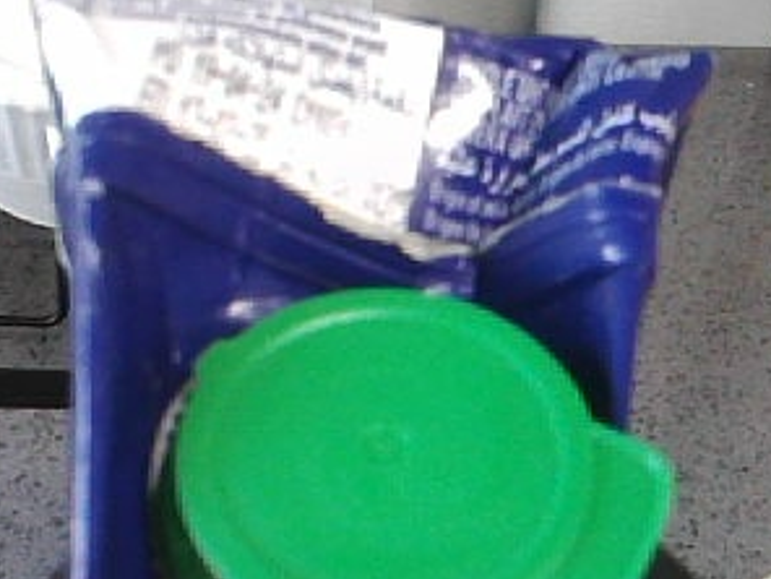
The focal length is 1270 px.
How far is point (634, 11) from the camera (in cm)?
57.5
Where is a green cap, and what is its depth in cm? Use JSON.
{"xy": [407, 509], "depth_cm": 8.2}
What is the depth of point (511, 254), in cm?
9.6
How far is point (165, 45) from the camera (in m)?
0.096
